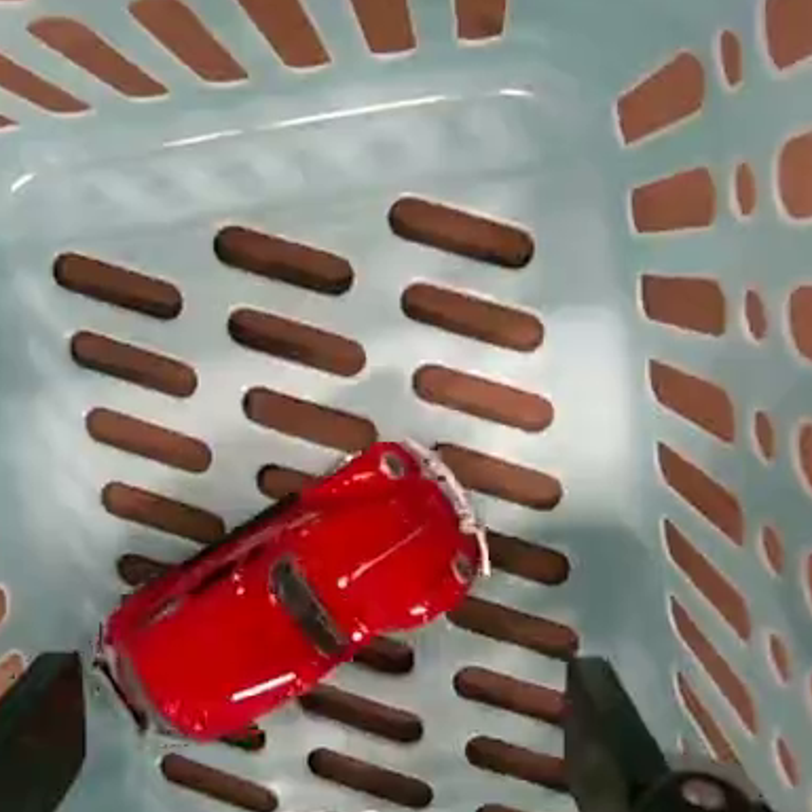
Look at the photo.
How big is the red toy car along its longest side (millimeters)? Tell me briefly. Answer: Best guess, 101 millimeters.
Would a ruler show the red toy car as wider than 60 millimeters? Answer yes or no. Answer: No
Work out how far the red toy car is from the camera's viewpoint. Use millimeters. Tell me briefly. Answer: About 202 millimeters.
